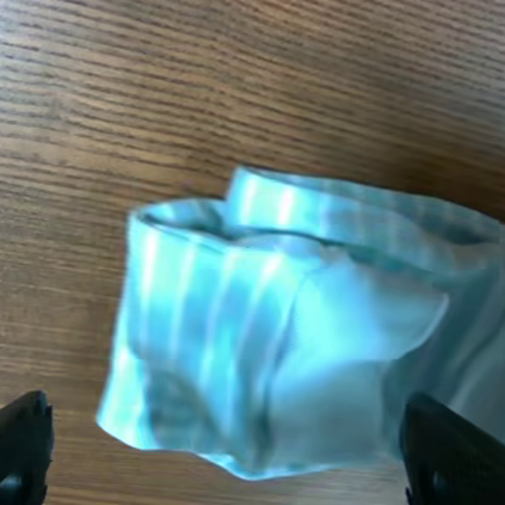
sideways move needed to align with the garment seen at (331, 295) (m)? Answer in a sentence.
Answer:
Compared with the fingertips, the garment seen at (331, 295) sits off to the side by 0.029 metres right.
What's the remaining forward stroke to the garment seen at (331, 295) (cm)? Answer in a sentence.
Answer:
The forward distance from the fingertips along the gripper's pointing direction to the garment seen at (331, 295) is 4.1 centimetres.
